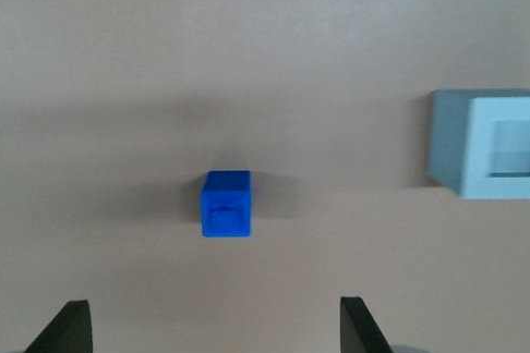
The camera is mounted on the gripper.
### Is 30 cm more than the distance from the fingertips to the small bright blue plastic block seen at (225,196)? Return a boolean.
True

